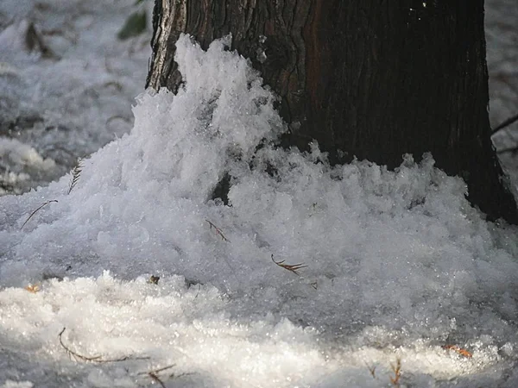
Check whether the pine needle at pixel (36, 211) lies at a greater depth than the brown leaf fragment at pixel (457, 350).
Yep.
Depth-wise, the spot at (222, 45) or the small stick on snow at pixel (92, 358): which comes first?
small stick on snow at pixel (92, 358)
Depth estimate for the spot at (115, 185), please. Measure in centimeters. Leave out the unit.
97.7
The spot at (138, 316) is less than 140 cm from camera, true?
Yep.
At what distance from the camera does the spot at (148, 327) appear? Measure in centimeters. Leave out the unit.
79.0
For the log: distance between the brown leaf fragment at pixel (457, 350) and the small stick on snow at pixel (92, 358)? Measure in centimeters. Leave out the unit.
31.4
